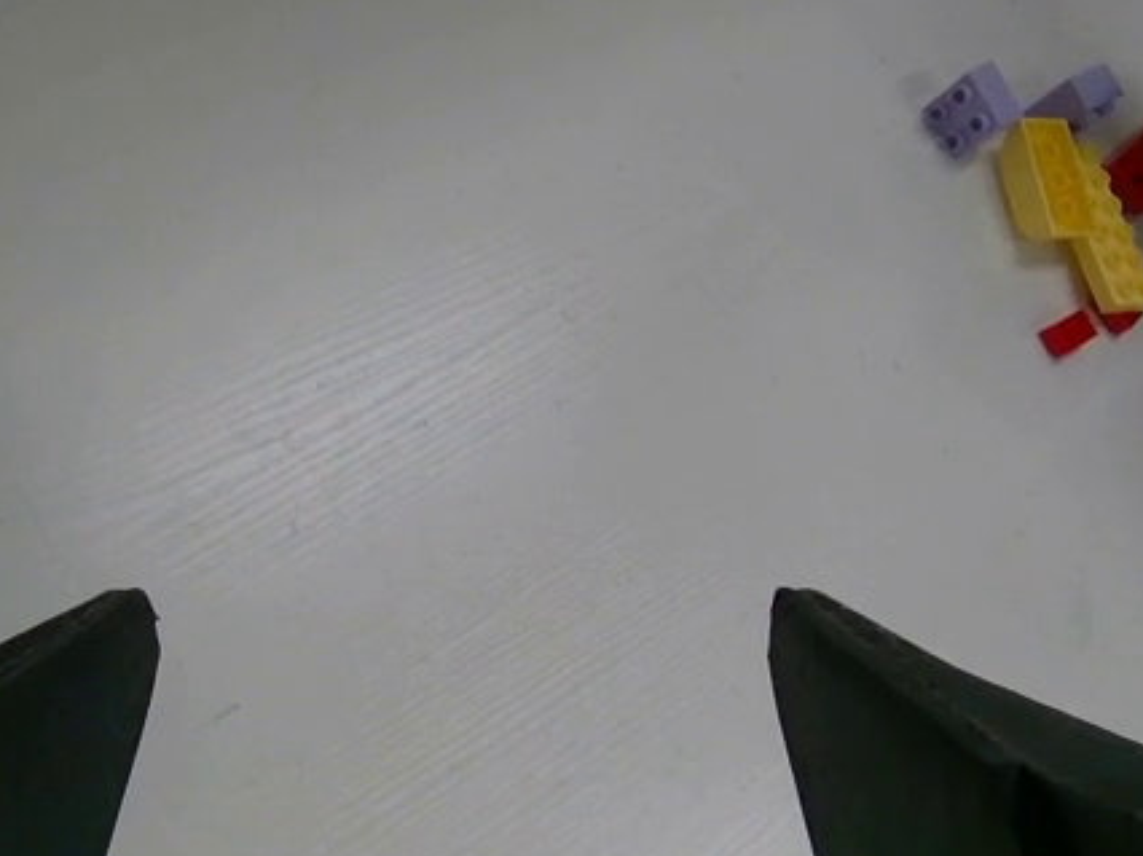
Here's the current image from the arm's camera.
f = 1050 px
Question: Compute the real length of the yellow brick at (1039, 162). Answer in millimetres. Number only.
Answer: 63

Question: Let's figure out how wide the yellow brick at (1039, 162) is. Answer in millimetres. Number only.
Answer: 37

Question: depth from camera for the purple brick at (980, 105)
Answer in millimetres. Number only.
Answer: 498

